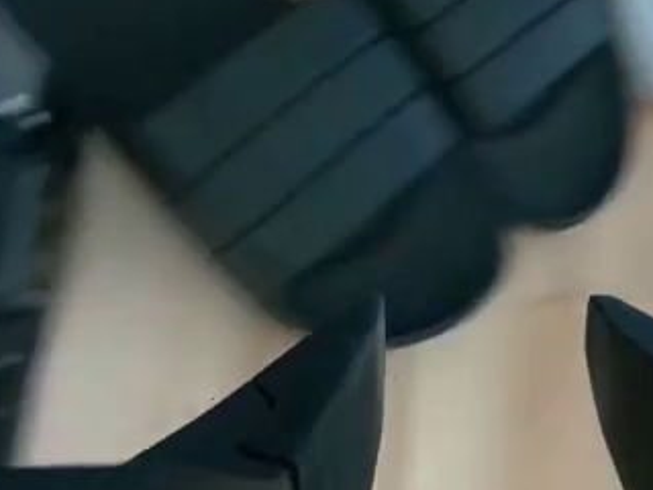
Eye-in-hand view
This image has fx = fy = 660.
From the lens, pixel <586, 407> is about 28.5 cm away.
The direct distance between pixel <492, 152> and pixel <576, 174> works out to 4.0 cm.
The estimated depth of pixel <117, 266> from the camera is 26.8 cm.
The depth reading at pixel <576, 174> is 27.7 cm.
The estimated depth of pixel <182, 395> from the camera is 26.6 cm.
